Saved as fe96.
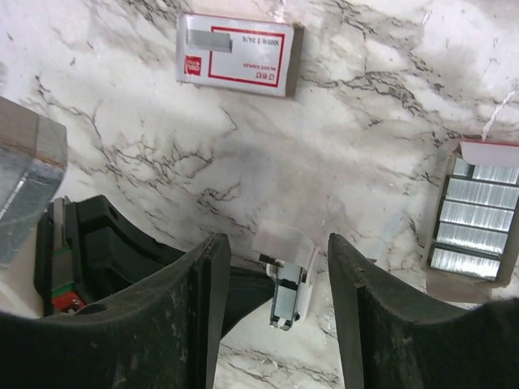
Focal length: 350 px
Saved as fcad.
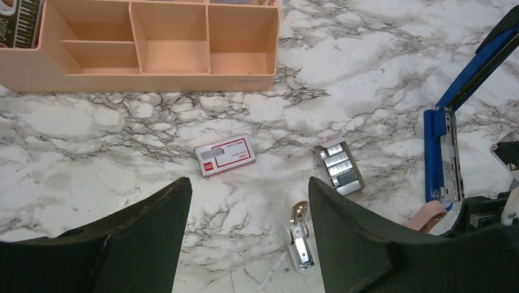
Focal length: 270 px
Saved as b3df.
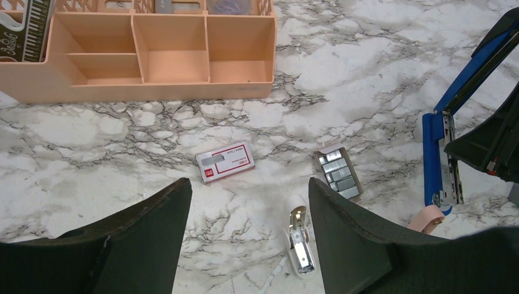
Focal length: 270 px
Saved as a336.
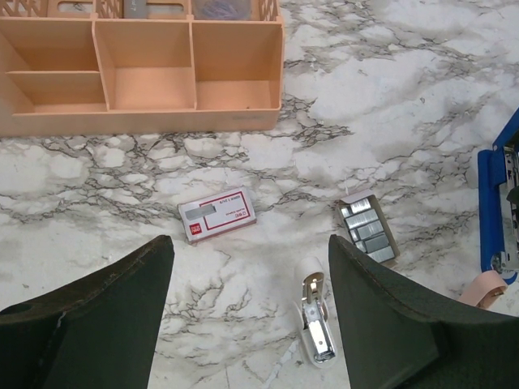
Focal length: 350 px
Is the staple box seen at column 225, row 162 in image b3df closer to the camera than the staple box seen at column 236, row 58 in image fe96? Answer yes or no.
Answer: no
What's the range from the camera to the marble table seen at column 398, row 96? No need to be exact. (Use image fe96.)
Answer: 18 centimeters
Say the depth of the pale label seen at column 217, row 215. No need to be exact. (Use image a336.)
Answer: 33 centimeters
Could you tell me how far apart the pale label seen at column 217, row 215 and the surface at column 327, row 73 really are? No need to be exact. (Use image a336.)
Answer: 22 centimeters
